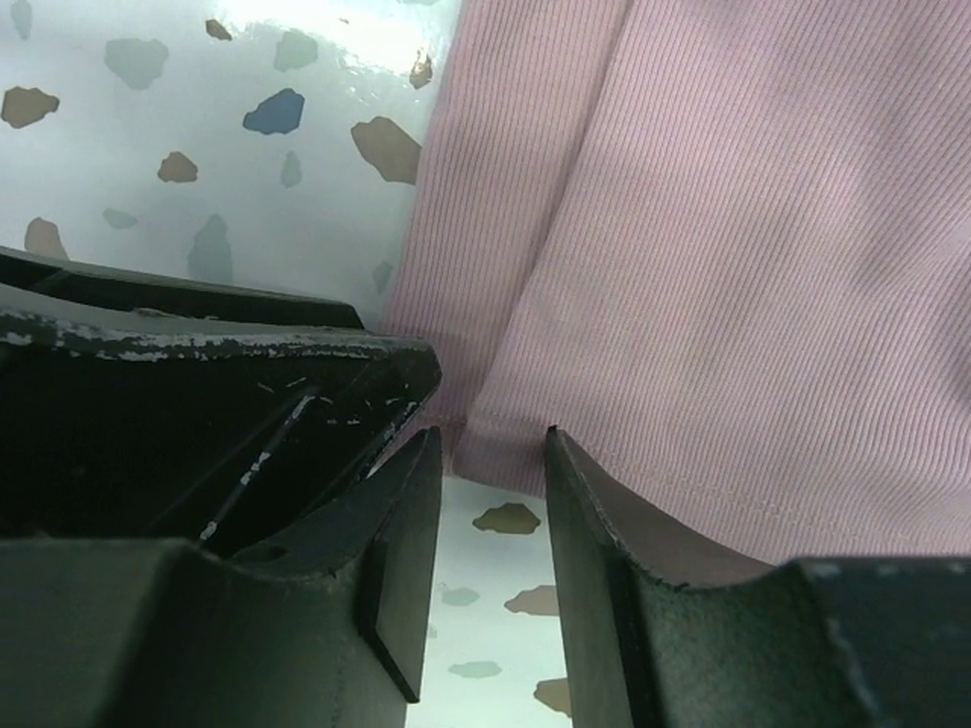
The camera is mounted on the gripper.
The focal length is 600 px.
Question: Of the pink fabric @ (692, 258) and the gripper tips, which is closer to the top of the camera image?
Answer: The pink fabric @ (692, 258).

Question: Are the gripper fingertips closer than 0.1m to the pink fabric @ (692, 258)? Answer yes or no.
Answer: Yes.

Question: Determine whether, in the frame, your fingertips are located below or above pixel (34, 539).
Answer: Above.

